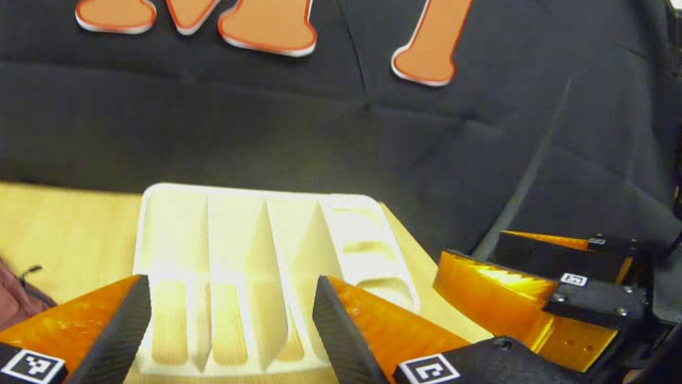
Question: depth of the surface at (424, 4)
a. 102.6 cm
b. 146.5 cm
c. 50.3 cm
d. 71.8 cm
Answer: c

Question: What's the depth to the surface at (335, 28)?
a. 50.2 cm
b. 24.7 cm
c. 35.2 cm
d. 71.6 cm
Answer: a

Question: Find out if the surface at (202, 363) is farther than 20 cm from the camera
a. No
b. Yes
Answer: b

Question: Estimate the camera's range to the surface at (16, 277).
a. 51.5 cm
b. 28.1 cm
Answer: b

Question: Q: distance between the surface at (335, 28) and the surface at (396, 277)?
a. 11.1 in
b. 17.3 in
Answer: b

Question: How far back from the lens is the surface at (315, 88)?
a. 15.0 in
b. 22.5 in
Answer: b

